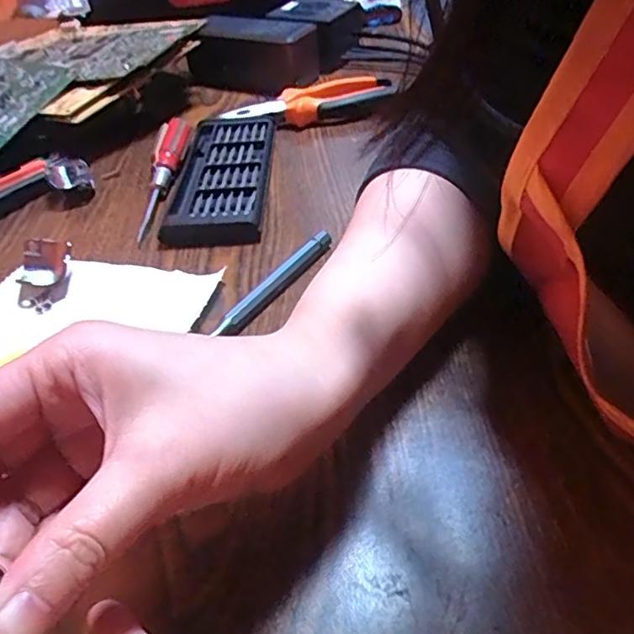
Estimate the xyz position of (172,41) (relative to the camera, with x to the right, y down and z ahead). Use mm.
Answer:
(-127, -242, 492)

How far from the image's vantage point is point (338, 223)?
0.371 meters

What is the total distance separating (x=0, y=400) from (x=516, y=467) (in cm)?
18.6

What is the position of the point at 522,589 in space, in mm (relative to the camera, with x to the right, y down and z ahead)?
(70, 93, 190)

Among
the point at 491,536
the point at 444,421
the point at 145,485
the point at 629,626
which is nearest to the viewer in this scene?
the point at 145,485

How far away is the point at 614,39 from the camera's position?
16.0 cm

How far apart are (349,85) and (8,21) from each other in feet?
2.098

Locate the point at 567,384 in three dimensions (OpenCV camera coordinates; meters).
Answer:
(0.112, 0.030, 0.250)

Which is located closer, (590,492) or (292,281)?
(590,492)

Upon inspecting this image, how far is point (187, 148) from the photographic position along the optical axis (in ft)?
1.449

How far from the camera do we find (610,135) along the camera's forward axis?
17.3cm

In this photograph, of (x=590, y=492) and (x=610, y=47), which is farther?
(x=590, y=492)

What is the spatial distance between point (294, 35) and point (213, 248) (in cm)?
26.2

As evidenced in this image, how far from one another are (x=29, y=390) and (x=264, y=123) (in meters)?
0.357

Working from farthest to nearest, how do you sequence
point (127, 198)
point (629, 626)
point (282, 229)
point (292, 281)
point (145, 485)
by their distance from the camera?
1. point (127, 198)
2. point (282, 229)
3. point (292, 281)
4. point (629, 626)
5. point (145, 485)

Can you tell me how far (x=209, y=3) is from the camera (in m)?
0.662

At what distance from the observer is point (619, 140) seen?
0.172 meters

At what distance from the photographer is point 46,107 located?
457 millimetres

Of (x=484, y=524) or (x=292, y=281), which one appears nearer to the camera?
(x=484, y=524)

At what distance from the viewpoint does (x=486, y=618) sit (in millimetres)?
185

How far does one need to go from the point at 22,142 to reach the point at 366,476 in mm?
397

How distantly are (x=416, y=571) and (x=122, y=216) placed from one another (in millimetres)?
311

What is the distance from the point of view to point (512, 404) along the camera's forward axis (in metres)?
0.249
